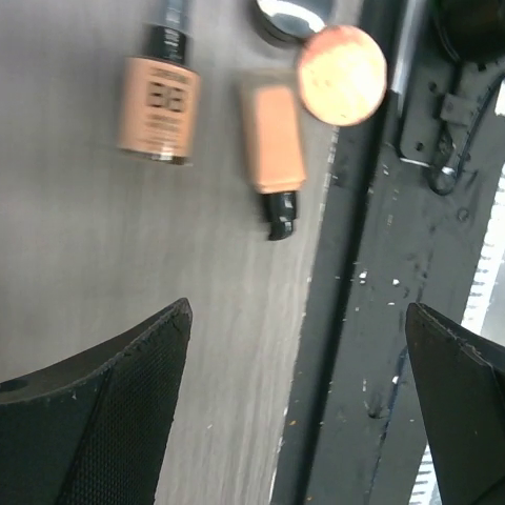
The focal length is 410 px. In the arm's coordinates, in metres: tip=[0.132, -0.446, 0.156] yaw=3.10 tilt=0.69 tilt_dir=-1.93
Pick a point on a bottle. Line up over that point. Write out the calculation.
Bottle: pixel (161, 89)
Where the gripper would land: (251, 236)
Gap right in the image ~ -0.049 m
Gap up in the image ~ 0.086 m
Image right, in the arm's axes = (cos(yaw), sin(yaw)) = (cos(3.10), sin(3.10)) = (-0.999, 0.042)
Image up, in the arm's axes = (-sin(yaw), cos(yaw)) = (-0.042, -0.999)
Move = gap right * image right + gap up * image up = -0.049 * (-0.999, 0.042) + 0.086 * (-0.042, -0.999) = (0.045, -0.088) m
New position = tip + move = (0.132, -0.446) + (0.045, -0.088) = (0.177, -0.534) m
Distance to move = sqrt(0.045**2 + (-0.088)**2) = 0.099 m
Already lined up (within 0.02 m)? 0.099 >= 0.02, so no
